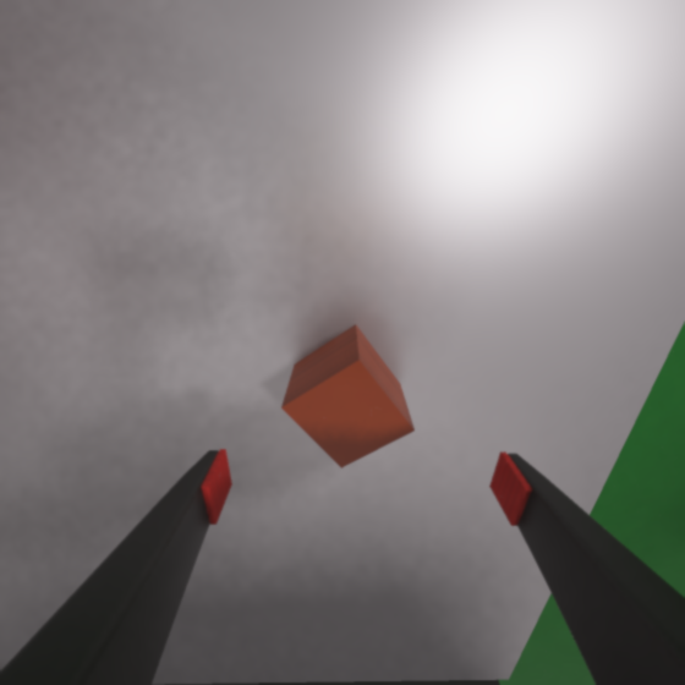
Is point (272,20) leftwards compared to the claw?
yes
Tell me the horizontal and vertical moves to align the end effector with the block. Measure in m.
Shift it 0.004 m to the left and 0.007 m up.
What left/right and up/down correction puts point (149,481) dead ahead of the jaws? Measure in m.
0.141 m to the left and 0.091 m down in the gripper frame.
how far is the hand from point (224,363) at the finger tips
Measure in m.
The fingertips are 0.101 m from point (224,363).
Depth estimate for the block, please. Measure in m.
That's 0.128 m.
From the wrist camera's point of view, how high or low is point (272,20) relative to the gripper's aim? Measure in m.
Offset is 0.143 m up.
